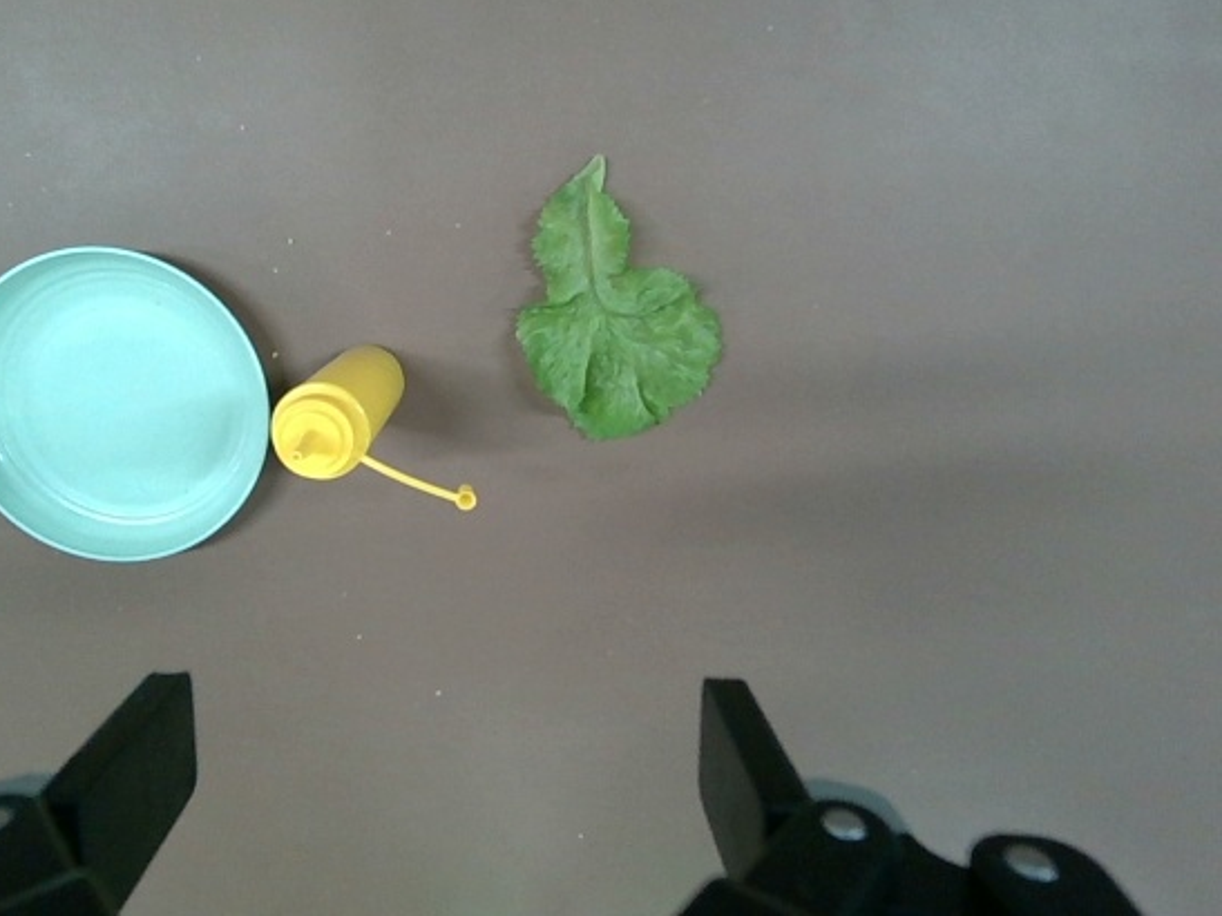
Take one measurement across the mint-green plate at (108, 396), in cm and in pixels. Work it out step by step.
Actual size ≈ 19.7 cm
Edges: (108, 249), (108, 559)
Size in pixels = 559 - 249 = 310 px
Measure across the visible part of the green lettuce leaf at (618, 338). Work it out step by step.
Actual size ≈ 14.2 cm
Edges: (539, 228), (671, 411)
Size in pixels = √((671 - 539)² + (411 - 228)²) = 226 px
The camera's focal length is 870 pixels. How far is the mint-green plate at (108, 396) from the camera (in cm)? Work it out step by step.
Depth = focal length · actual size / size in pixels = 870 · 19.7 / 310 = 55.3 cm
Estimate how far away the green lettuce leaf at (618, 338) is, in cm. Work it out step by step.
Depth = focal length · actual size / size in pixels = 870 · 14.2 / 226 = 54.7 cm
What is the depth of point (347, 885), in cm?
62.6
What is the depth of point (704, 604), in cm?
58.2
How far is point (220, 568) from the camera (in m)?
0.576
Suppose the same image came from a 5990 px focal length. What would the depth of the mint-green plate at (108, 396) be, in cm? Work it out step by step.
Depth = focal length · actual size / size in pixels = 5990 · 19.7 / 310 = 380.7 cm
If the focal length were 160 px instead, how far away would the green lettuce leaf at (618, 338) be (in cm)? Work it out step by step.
Depth = focal length · actual size / size in pixels = 160 · 14.2 / 226 = 10.1 cm
